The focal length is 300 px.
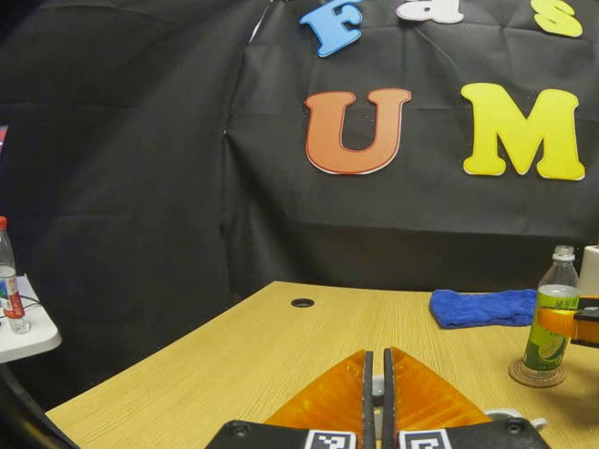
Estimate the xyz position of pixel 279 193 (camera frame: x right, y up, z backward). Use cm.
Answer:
(-6.1, 10.2, -85.0)

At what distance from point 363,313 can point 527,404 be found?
0.386 m

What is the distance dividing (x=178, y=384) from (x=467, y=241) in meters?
0.677

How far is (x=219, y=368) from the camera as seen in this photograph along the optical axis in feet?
1.195

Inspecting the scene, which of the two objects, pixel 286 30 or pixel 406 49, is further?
pixel 286 30

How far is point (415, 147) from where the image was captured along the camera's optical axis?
68.7cm

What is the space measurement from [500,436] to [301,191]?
799 millimetres

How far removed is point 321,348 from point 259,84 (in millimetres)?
917

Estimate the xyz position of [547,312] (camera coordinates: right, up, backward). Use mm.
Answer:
(276, -118, -228)

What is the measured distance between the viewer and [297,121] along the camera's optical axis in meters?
0.858

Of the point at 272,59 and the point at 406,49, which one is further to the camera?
the point at 272,59

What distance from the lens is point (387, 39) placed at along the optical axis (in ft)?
2.410

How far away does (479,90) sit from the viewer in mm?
595

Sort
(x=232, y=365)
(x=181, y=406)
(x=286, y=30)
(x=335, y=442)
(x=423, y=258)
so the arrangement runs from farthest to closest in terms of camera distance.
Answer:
(x=286, y=30) > (x=423, y=258) > (x=232, y=365) > (x=181, y=406) > (x=335, y=442)

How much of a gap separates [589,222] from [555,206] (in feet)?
0.373

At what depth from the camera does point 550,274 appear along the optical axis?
0.247m

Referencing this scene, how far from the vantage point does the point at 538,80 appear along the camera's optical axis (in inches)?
19.81

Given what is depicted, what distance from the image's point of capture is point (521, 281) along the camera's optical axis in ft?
1.805

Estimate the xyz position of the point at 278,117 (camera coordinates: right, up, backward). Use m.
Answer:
(-0.082, 0.378, -0.869)

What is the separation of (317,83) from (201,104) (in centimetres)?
38.1

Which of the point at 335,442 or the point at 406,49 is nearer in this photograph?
the point at 335,442

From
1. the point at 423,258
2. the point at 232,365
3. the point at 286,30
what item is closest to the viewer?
the point at 232,365

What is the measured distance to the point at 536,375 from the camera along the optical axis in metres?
0.233
